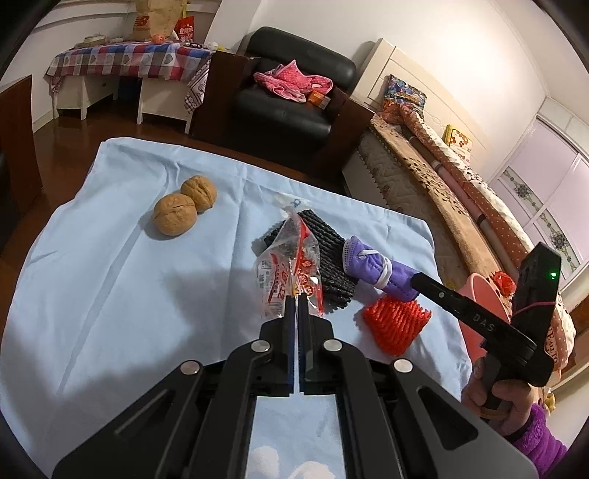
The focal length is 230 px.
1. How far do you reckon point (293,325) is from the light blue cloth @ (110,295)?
13.6 cm
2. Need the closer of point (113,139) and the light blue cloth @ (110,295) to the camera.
The light blue cloth @ (110,295)
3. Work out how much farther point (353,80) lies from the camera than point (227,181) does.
109.9 cm
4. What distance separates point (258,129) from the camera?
108.0 cm
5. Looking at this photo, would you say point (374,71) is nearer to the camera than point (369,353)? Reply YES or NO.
NO
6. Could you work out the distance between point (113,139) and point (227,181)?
16.3 cm
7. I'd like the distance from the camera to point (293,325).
9.3 cm
